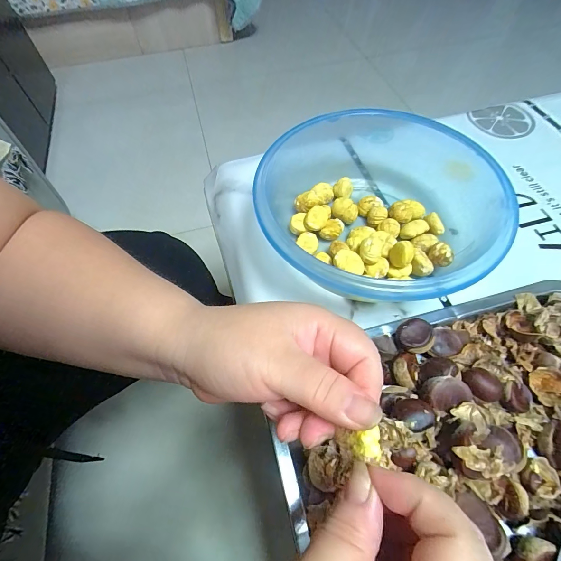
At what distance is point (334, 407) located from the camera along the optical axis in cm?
15.0

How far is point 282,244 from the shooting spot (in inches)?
9.85

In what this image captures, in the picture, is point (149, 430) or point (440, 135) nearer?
point (440, 135)

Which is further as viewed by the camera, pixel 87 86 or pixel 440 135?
pixel 87 86

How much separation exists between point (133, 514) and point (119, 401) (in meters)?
0.210

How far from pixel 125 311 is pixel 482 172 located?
0.331 meters

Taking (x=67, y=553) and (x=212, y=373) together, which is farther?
(x=67, y=553)

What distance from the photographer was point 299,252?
242 mm

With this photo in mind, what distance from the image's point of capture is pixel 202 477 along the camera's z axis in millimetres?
642

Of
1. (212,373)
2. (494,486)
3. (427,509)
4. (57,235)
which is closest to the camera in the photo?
(427,509)

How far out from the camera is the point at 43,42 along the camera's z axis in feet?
4.481

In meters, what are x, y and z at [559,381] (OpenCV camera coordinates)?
(0.218, 0.079, 0.247)

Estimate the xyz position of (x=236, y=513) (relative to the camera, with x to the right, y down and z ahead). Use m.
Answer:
(-0.085, 0.447, 0.608)

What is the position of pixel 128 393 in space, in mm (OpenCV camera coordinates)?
(-329, 246, 687)

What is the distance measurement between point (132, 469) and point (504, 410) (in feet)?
2.212

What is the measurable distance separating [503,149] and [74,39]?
1.809 metres

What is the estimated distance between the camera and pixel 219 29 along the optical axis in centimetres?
157.9

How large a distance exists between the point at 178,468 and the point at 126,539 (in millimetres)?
135

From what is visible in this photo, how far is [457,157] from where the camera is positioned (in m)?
0.317

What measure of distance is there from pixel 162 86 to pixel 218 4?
45.6 cm

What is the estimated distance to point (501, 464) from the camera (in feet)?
0.636

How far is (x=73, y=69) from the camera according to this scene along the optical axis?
1.448 m

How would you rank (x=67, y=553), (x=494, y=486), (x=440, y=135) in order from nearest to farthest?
(x=494, y=486) → (x=440, y=135) → (x=67, y=553)
